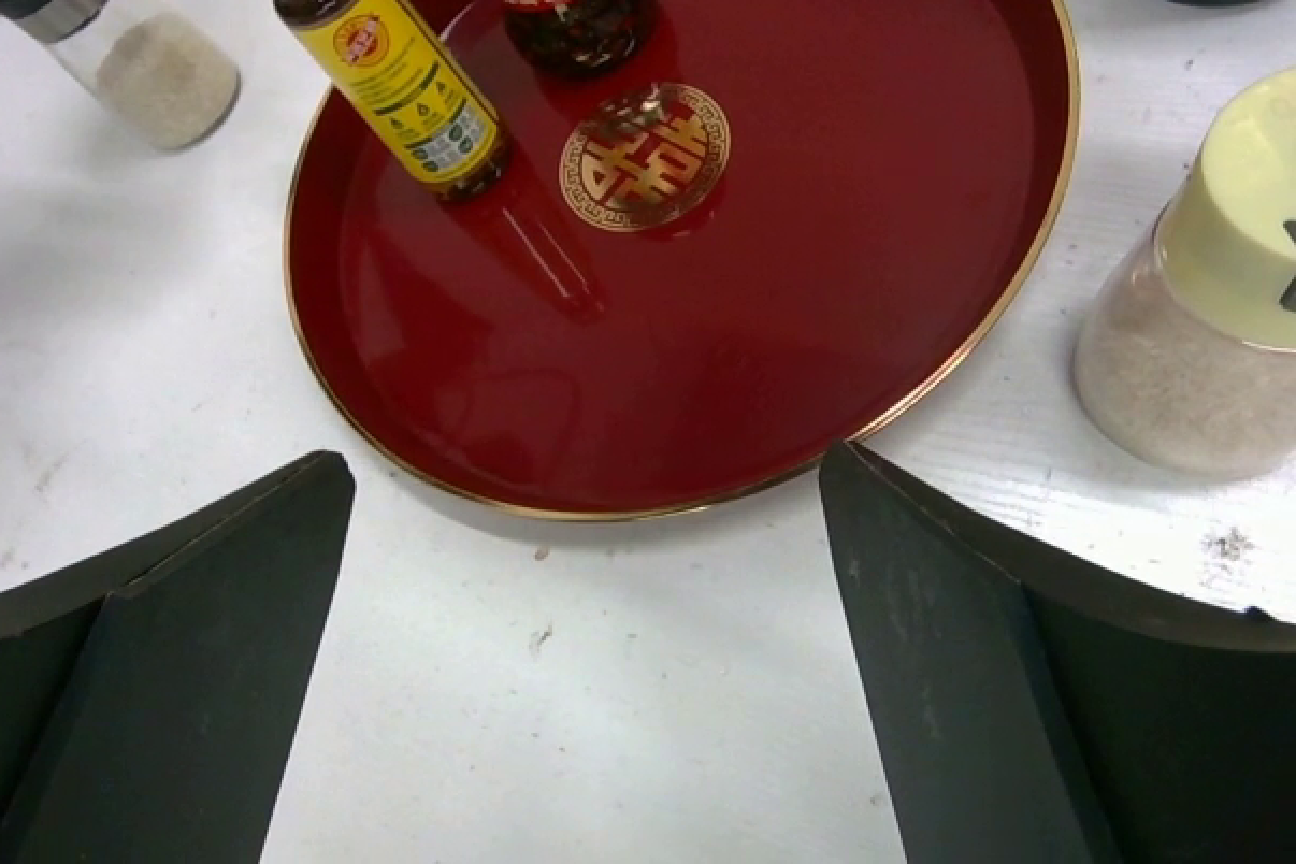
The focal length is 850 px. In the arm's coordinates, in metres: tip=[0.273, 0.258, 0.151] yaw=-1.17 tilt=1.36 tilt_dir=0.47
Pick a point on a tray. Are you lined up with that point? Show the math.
Tray: at (568, 349)
Spot straight below the gripper: (742, 602)
Gap right in the image ≈ -0.055 m
Gap up in the image ≈ 0.094 m
Image right, in the arm's axes = (cos(yaw), sin(yaw)) = (cos(-1.17), sin(-1.17)) = (0.390, -0.921)
Image up, in the arm's axes = (-sin(yaw), cos(yaw)) = (0.921, 0.390)
Move = gap right × image right + gap up × image up = -0.055 × (0.390, -0.921) + 0.094 × (0.921, 0.390) = (0.065, 0.087) m
New position = tip + move = (0.273, 0.258) + (0.065, 0.087) = (0.338, 0.345) m
Length of the move = √(0.065² + 0.087²) = 0.109 m
Lined up (within 0.02 m)? 0.109 ≥ 0.02, so no
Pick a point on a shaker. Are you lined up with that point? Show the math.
Shaker: at (1183, 368)
Spot straight below the gripper: (742, 602)
Gap right in the image ≈ 0.118 m
Gap up in the image ≈ 0.033 m
Image right, in the arm's axes = (cos(yaw), sin(yaw)) = (cos(-1.17), sin(-1.17)) = (0.390, -0.921)
Image up, in the arm's axes = (-sin(yaw), cos(yaw)) = (0.921, 0.390)
Move = gap right × image right + gap up × image up = 0.118 × (0.390, -0.921) + 0.033 × (0.921, 0.390) = (0.076, -0.096) m
New position = tip + move = (0.273, 0.258) + (0.076, -0.096) = (0.349, 0.162) m
Length of the move = √(0.076² + (-0.096)²) = 0.122 m
Lined up (within 0.02 m)? 0.122 ≥ 0.02, so no
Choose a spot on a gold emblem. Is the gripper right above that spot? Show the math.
Gold emblem: at (643, 160)
Spot straight below the gripper: (742, 602)
Gap right in the image ≈ -0.023 m
Gap up in the image ≈ 0.169 m
Image right, in the arm's axes = (cos(yaw), sin(yaw)) = (cos(-1.17), sin(-1.17)) = (0.390, -0.921)
Image up, in the arm's axes = (-sin(yaw), cos(yaw)) = (0.921, 0.390)
Move = gap right × image right + gap up × image up = -0.023 × (0.390, -0.921) + 0.169 × (0.921, 0.390) = (0.147, 0.087) m
New position = tip + move = (0.273, 0.258) + (0.147, 0.087) = (0.420, 0.345) m
Length of the move = √(0.147² + 0.087²) = 0.171 m
Lined up (within 0.02 m)? 0.171 ≥ 0.02, so no
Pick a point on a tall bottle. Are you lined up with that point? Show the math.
Tall bottle: at (338, 3)
Spot straight below the gripper: (742, 602)
Gap right in the image ≈ -0.090 m
Gap up in the image ≈ 0.172 m
Image right, in the arm's axes = (cos(yaw), sin(yaw)) = (cos(-1.17), sin(-1.17)) = (0.390, -0.921)
Image up, in the arm's axes = (-sin(yaw), cos(yaw)) = (0.921, 0.390)
Move = gap right × image right + gap up × image up = -0.090 × (0.390, -0.921) + 0.172 × (0.921, 0.390) = (0.123, 0.150) m
New position = tip + move = (0.273, 0.258) + (0.123, 0.150) = (0.396, 0.408) m
Length of the move = √(0.123² + 0.150²) = 0.194 m
Lined up (within 0.02 m)? 0.194 ≥ 0.02, so no
